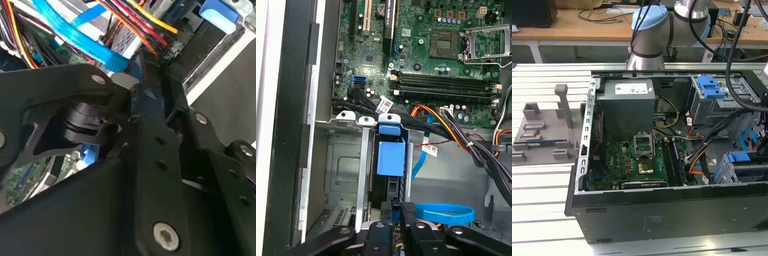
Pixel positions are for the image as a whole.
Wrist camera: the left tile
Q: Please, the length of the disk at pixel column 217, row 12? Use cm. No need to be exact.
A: 2 centimetres
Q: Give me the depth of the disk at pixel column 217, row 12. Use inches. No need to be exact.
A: 5 inches
